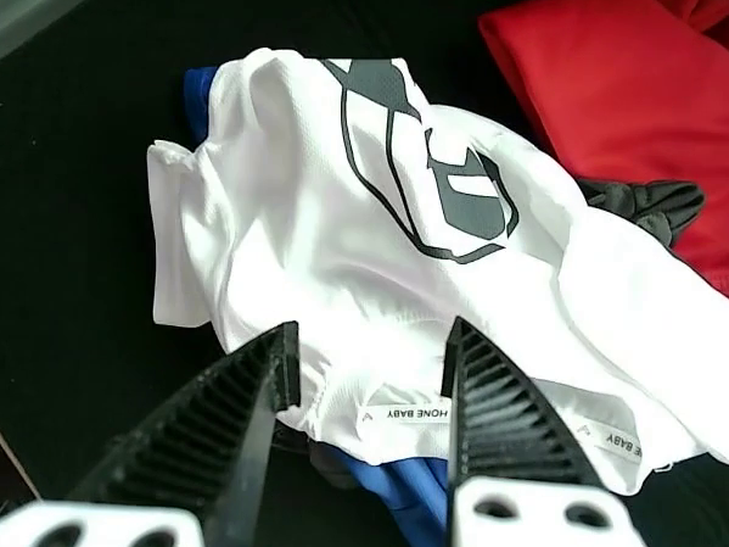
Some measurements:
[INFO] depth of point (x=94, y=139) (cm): 36.9
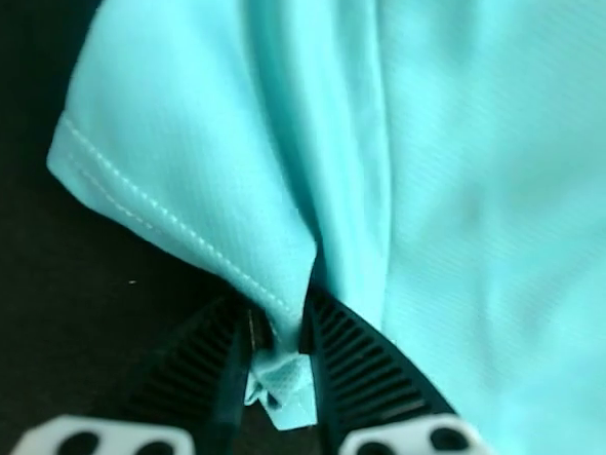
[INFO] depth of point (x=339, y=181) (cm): 12.5
